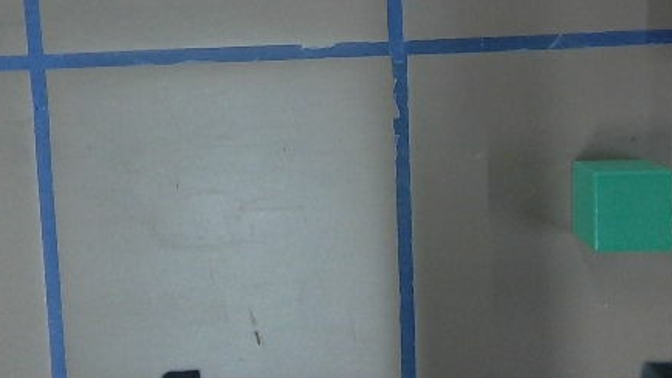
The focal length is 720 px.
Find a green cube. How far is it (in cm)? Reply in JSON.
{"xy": [623, 199], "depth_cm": 42.8}
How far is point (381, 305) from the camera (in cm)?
48.7
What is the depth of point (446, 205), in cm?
48.0
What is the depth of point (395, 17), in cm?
46.9
